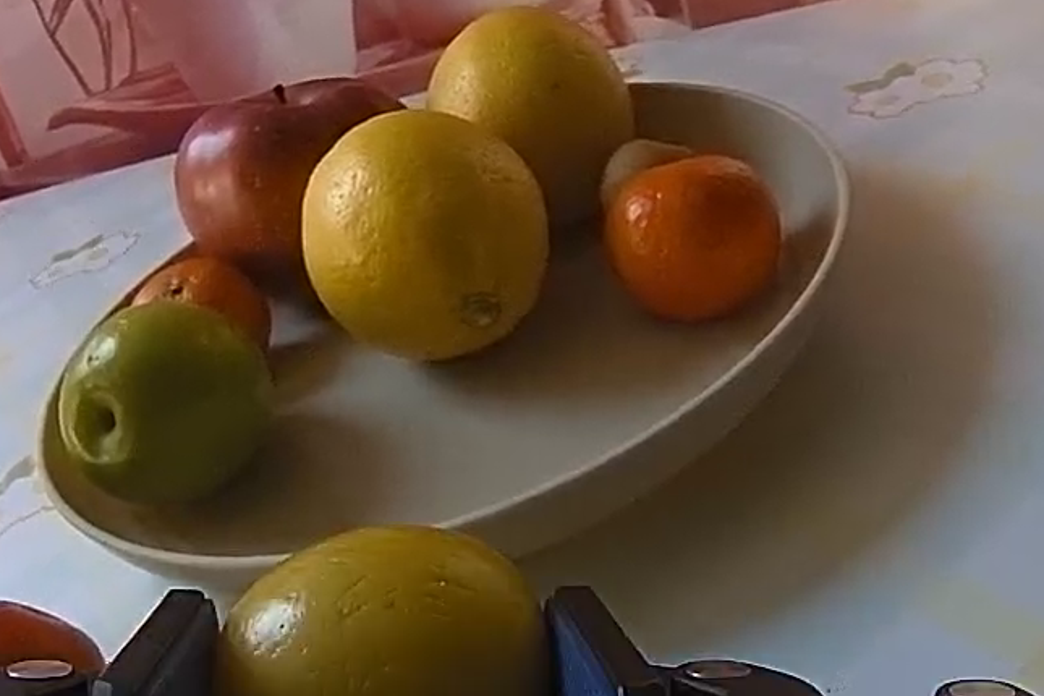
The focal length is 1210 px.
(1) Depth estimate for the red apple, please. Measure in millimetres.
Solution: It's about 309 millimeters away.
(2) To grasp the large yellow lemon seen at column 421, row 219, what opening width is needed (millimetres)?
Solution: Approximately 55 millimeters.
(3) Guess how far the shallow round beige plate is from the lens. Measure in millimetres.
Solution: The depth is 253 millimeters.
